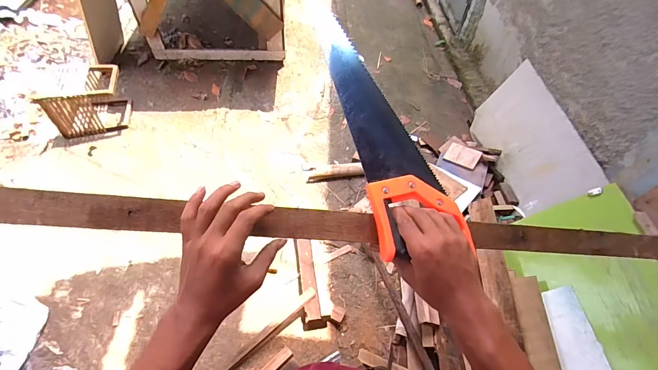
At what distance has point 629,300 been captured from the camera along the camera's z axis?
1042mm

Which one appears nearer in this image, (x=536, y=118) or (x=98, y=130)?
(x=536, y=118)

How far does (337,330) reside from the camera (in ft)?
4.48

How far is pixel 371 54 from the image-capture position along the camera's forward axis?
2527 millimetres

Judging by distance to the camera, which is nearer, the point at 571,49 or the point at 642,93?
the point at 642,93

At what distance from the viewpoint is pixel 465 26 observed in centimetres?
246.4

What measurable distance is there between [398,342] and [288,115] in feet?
4.73

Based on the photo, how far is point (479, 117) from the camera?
203.7 cm

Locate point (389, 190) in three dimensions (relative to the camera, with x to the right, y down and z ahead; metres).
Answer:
(0.075, 0.008, 0.431)

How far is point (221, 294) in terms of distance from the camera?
32.7 cm

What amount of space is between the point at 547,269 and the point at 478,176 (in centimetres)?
57.8

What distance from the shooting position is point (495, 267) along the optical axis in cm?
130.3

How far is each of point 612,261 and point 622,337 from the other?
0.733 ft

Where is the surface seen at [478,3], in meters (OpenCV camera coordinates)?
(0.981, -1.199, 2.285)

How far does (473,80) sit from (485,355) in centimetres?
223.5

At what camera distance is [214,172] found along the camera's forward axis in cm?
180.2

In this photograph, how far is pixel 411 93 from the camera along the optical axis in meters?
2.25

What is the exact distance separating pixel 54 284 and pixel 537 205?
2.17m

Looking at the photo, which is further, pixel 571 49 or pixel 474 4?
pixel 474 4

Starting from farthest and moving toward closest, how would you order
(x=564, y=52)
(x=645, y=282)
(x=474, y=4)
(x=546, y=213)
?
(x=474, y=4), (x=564, y=52), (x=546, y=213), (x=645, y=282)

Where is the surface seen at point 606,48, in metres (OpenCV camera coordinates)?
(1.063, -0.522, 1.353)

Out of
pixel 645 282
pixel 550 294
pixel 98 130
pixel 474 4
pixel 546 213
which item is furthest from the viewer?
pixel 474 4

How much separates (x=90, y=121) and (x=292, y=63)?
4.513 feet
